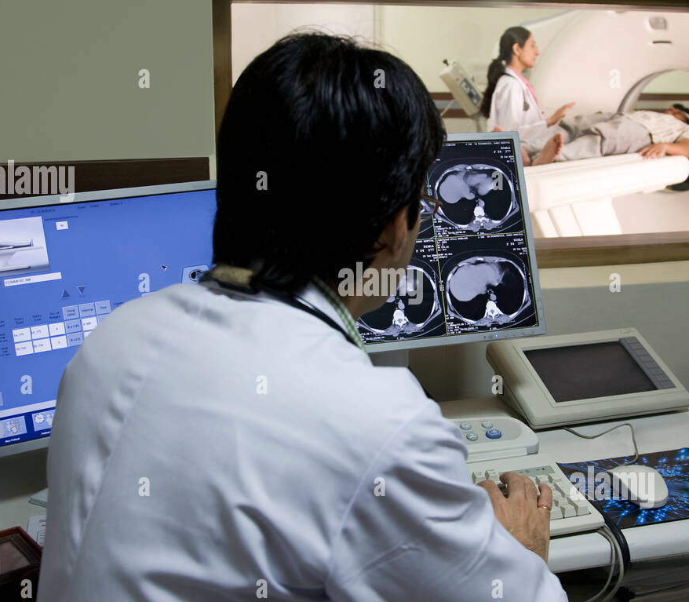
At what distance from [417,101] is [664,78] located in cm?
164

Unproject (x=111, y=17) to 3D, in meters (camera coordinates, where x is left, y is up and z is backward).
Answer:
(0.45, 0.55, -1.76)

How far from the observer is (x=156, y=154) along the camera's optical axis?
1.83 metres

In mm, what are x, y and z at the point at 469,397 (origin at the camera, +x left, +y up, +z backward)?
(-285, -220, -2017)

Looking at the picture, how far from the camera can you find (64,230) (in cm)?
146

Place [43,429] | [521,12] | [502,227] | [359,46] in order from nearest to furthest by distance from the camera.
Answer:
[359,46] < [43,429] < [502,227] < [521,12]

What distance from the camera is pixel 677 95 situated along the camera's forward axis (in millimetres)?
2365

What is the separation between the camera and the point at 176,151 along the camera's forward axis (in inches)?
72.3

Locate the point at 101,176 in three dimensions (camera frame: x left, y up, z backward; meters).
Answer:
(0.49, 0.25, -1.82)

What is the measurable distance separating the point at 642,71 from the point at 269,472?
6.42 ft

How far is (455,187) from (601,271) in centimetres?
63

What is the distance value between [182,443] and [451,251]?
1013 millimetres

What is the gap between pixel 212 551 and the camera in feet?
2.67

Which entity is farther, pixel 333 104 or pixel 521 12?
pixel 521 12

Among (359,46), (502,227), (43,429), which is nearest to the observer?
(359,46)

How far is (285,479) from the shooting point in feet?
2.62

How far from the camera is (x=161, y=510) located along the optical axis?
2.70ft

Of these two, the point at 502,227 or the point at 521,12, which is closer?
the point at 502,227

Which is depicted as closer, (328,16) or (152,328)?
(152,328)

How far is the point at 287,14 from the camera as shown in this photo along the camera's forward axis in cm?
200

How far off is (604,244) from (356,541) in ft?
5.25

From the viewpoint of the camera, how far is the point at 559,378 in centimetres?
182

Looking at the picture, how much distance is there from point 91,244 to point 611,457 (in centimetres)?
100
